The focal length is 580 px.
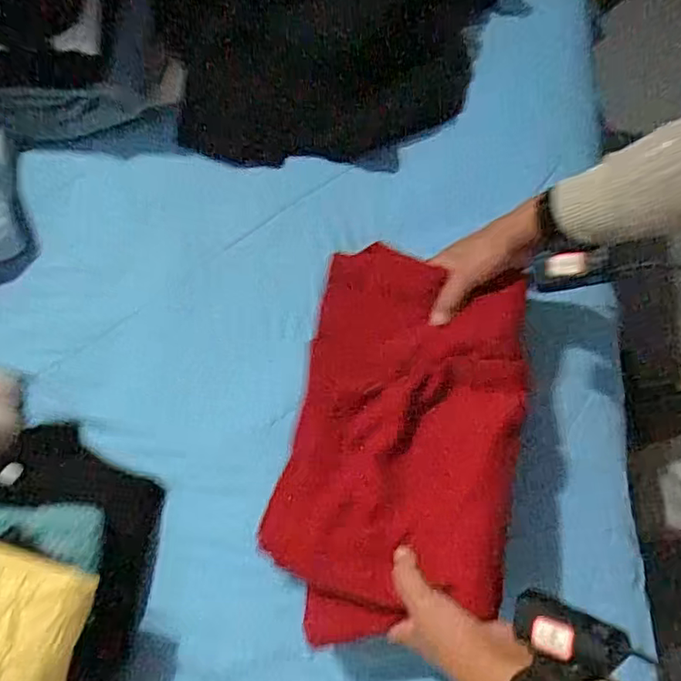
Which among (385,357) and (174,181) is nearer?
(385,357)

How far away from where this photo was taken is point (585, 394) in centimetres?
66.5

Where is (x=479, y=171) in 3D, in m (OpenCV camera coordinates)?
(0.183, -0.223, 0.771)

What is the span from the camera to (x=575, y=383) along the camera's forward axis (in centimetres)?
66.8

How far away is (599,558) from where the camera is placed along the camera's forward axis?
634 mm

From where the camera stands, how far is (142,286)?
766 mm

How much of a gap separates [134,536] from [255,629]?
0.17m

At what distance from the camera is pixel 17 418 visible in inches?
26.95

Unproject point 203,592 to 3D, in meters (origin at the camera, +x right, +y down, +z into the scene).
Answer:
(-0.146, 0.269, 0.624)

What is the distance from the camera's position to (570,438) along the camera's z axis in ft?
2.13

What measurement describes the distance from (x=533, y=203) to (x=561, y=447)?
271 millimetres

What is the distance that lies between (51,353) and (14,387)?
5.8 centimetres

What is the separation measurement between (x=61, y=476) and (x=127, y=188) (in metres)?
0.38

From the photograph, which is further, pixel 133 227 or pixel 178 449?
pixel 133 227

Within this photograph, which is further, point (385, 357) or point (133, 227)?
point (133, 227)

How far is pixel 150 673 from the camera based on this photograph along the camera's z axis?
59.0cm

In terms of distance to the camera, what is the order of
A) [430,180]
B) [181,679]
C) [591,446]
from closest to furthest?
1. [181,679]
2. [591,446]
3. [430,180]

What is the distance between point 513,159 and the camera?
30.30 inches

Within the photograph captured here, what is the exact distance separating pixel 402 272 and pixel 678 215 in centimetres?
26.6

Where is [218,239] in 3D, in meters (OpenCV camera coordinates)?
(-0.165, -0.136, 0.789)

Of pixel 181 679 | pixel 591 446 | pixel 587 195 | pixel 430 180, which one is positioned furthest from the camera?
pixel 430 180

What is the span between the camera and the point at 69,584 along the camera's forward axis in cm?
50.8

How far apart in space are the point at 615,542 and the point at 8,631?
0.59 meters
